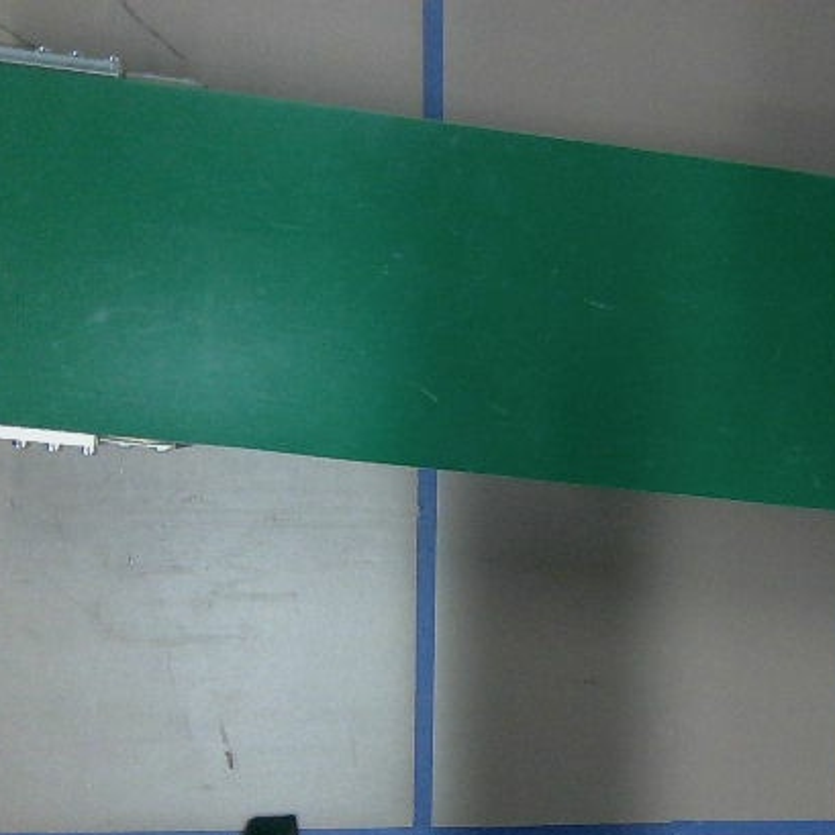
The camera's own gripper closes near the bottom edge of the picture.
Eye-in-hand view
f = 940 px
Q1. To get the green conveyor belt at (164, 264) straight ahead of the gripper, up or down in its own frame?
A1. up

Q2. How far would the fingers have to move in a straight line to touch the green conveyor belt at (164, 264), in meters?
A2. 0.331 m

